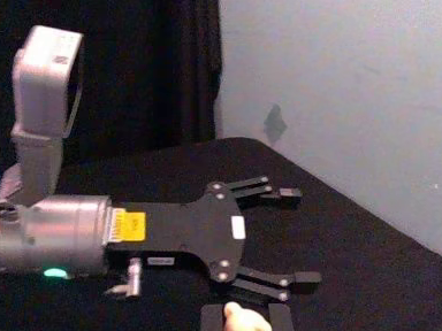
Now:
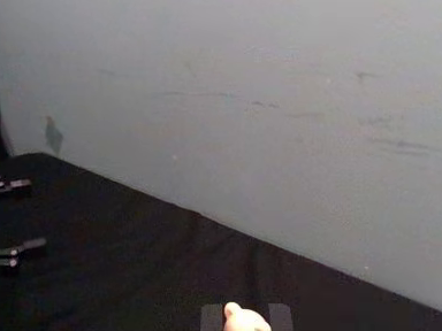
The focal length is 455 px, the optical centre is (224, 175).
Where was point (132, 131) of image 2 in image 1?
[384, 143]
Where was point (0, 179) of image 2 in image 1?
[267, 183]
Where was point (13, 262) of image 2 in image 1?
[283, 296]
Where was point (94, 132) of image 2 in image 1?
[330, 133]
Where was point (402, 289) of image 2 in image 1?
out of view
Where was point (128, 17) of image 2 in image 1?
[429, 9]
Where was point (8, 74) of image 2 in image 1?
[242, 51]
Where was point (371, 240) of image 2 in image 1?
out of view
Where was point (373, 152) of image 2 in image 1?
out of view
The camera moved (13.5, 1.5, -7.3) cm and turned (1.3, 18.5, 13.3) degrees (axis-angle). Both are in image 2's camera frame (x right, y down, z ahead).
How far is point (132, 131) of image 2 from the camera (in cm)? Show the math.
Match in image 1: (384, 143)
Lens distortion: small
Corrected for the turn = (384, 143) rotated by (-1.3, -18.5, -13.3) degrees = (222, 137)
Disparity in x = 222 - 132 = 90 px
Pixels from centre = 222 - 224 = -2 px
Depth = (focal length * move right - pixels from centre * move ahead) / disparity = (455 * 13.5 - (-2) * (-7.3)) / 90 = (6142.5 - 14.6) / 90 = 6127.9 / 90 = 68.1 cm
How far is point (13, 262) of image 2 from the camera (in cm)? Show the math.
Match in image 1: (283, 296)
Lens distortion: small
Corrected for the turn = (283, 296) rotated by (-1.3, -18.5, -13.3) degrees = (164, 307)
Disparity in x = 164 - 13 = 151 px
Pixels from centre = 164 - 224 = -60 px
Depth = (focal length * move right - pixels from centre * move ahead) / disparity = (455 * 13.5 - (-60) * (-7.3)) / 151 = (6142.5 - 438) / 151 = 5704.5 / 151 = 37.8 cm
